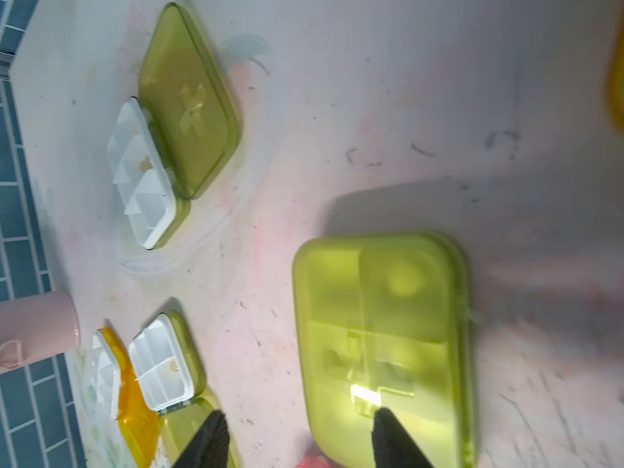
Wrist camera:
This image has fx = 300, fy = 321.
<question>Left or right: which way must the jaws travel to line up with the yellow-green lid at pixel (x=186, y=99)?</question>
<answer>Left.</answer>
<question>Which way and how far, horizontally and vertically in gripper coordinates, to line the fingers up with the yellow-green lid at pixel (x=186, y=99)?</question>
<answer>Left by 6.9cm, up by 8.2cm.</answer>
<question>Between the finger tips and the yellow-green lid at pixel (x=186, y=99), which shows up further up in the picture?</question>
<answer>The yellow-green lid at pixel (x=186, y=99).</answer>
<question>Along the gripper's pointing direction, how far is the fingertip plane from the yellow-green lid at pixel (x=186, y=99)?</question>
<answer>Around 14.8cm.</answer>
